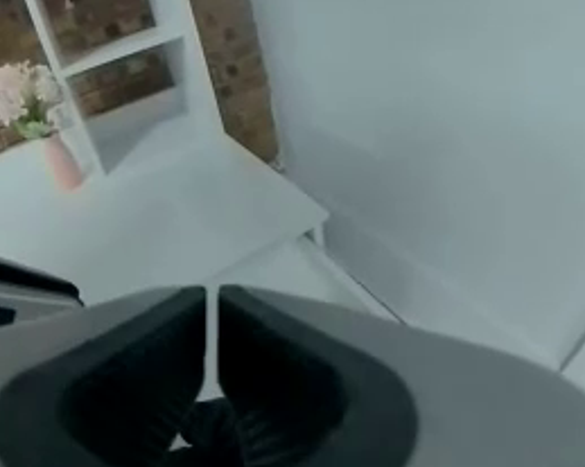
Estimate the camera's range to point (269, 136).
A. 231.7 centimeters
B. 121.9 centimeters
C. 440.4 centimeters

B. 121.9 centimeters

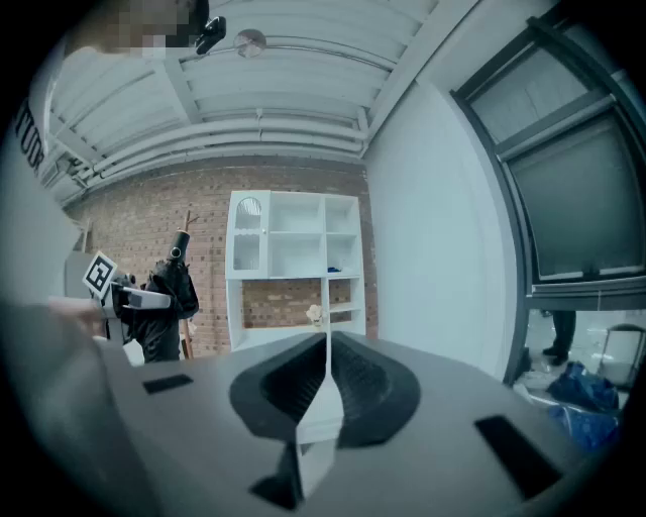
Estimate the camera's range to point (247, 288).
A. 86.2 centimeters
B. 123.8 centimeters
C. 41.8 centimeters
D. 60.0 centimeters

B. 123.8 centimeters

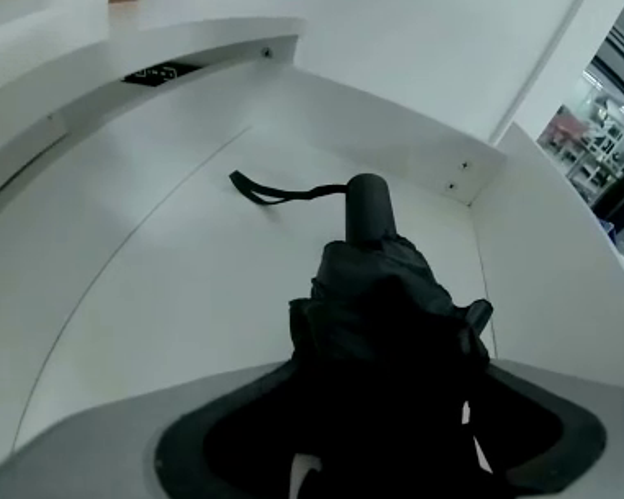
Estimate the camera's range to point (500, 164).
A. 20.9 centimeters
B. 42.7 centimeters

A. 20.9 centimeters

